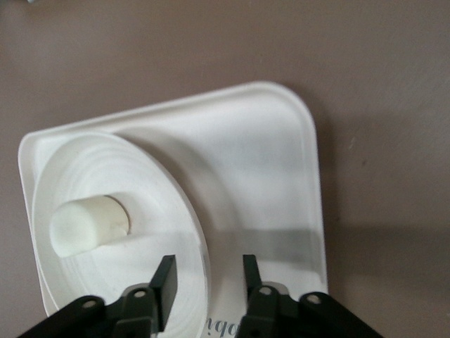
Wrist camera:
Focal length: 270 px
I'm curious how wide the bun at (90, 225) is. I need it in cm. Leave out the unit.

4.0

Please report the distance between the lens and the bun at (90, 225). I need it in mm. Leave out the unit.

207

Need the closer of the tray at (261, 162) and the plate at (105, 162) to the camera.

tray

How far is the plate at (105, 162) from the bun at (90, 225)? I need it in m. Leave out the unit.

0.058

